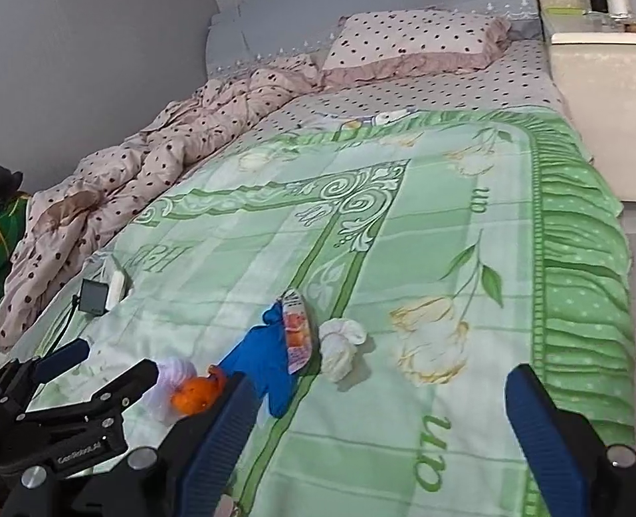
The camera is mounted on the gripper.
Euclidean the point at (x=543, y=359)–the green bedspread at (x=381, y=483) - 6.6 inches
nearer to lens (the green bedspread at (x=381, y=483) / the point at (x=359, y=310)) - the green bedspread at (x=381, y=483)
distance camera to the point at (x=318, y=159) - 35.1 inches
